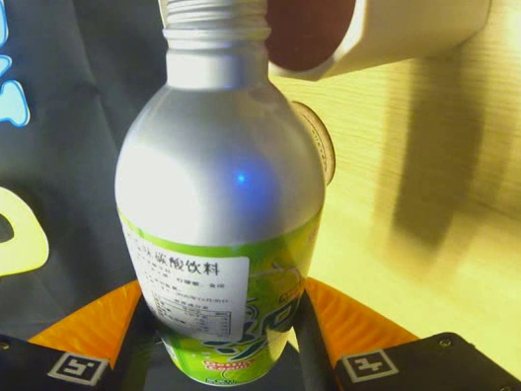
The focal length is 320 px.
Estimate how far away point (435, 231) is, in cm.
21.4
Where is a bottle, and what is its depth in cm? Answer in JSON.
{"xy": [218, 171], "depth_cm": 7.4}
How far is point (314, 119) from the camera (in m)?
0.303
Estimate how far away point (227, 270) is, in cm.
8.1
